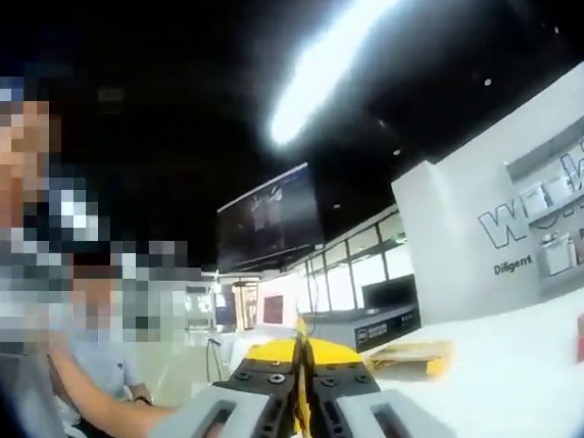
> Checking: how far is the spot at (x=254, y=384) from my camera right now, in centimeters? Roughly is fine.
~6 centimeters
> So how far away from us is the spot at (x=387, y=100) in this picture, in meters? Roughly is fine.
~1.91 meters
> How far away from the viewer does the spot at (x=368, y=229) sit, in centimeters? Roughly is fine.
~435 centimeters
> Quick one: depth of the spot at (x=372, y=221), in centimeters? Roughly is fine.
~416 centimeters
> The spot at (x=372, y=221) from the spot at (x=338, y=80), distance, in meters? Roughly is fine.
~3.03 meters
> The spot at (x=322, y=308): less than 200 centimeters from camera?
no
